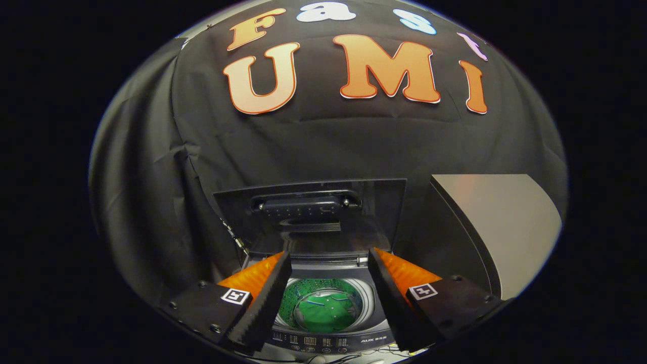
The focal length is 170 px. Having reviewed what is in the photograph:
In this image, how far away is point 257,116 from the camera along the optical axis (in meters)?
0.557

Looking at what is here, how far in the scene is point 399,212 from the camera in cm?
29.1

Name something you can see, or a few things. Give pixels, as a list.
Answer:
- top-loading washing machine (328, 337)

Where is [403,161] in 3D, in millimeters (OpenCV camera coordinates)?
(308, -129, 618)

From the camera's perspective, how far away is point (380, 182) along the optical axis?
0.265 meters

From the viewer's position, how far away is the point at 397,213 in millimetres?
291

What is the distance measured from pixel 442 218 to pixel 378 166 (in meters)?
0.446

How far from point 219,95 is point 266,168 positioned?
0.466 m

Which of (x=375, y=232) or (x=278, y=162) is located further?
(x=278, y=162)

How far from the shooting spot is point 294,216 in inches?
11.66

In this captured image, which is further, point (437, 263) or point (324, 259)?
point (324, 259)

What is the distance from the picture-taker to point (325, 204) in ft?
0.899

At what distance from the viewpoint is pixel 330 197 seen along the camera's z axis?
0.276 m

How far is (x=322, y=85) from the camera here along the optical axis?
0.467 metres

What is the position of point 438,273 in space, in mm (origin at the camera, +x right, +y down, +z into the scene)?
(189, 166, 198)

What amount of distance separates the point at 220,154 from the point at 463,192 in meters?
0.901

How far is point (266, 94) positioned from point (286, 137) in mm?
220

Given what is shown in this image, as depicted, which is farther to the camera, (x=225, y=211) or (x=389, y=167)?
(x=389, y=167)
